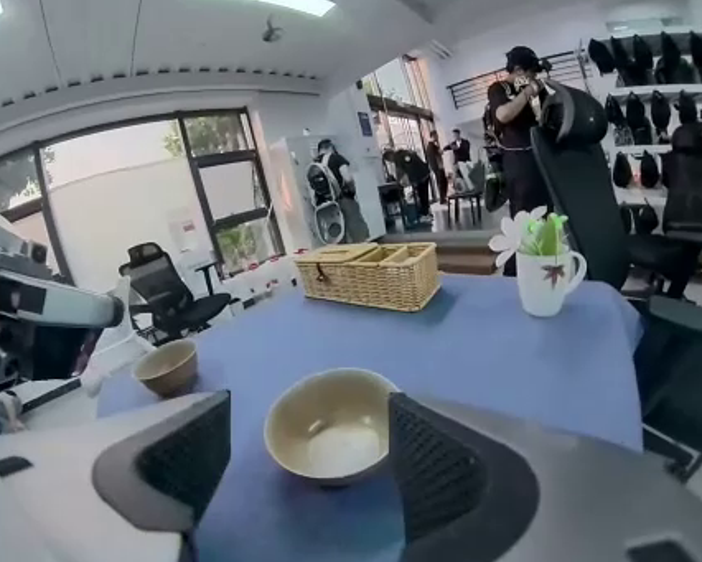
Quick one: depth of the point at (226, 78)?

Somewhere near 228.1 cm.

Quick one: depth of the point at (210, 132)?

Somewhere near 260.5 cm.

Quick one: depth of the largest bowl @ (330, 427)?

Somewhere near 23.5 cm.

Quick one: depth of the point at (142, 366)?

Somewhere near 31.8 cm.

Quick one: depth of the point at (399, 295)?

Somewhere near 44.6 cm.

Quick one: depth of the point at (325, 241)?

Somewhere near 311.5 cm.

